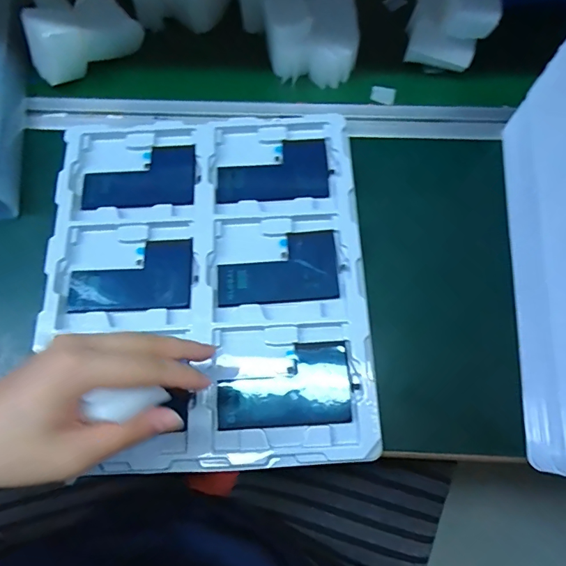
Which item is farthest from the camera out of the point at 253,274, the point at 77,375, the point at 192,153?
the point at 192,153

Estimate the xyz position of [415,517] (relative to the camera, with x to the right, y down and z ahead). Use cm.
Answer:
(13.5, 24.0, 43.2)

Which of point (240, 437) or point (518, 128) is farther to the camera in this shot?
point (518, 128)

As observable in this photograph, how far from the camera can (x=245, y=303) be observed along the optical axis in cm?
37.1

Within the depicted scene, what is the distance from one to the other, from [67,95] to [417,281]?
1.408ft

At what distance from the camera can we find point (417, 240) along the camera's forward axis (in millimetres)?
421

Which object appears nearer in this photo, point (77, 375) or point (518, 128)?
point (77, 375)

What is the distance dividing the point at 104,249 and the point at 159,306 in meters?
0.080

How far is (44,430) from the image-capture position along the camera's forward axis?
219mm

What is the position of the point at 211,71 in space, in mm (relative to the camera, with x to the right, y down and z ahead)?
(-85, -251, 490)

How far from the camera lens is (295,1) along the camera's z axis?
39.6 cm

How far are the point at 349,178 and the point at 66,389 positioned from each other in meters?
0.295

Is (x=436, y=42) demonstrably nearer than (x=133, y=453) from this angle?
No

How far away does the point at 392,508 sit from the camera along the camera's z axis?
1.384ft

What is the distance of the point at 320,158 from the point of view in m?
0.407

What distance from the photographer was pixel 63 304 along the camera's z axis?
379 mm

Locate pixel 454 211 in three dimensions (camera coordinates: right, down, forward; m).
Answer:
(0.174, -0.073, 0.420)

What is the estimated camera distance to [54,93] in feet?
1.491

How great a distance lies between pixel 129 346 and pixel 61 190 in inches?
8.92

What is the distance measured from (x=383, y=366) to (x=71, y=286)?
318 mm

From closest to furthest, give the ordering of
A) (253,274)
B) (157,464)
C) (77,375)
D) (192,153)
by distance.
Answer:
1. (77,375)
2. (157,464)
3. (253,274)
4. (192,153)

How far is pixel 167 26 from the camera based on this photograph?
17.82 inches

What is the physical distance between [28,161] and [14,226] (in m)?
0.066
